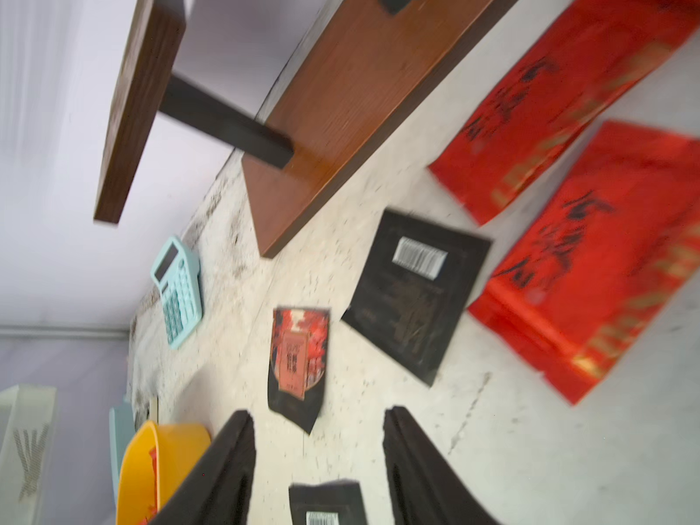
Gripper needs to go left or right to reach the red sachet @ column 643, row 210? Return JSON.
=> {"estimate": "right"}
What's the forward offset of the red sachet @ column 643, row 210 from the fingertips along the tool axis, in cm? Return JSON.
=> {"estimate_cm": 5.1}
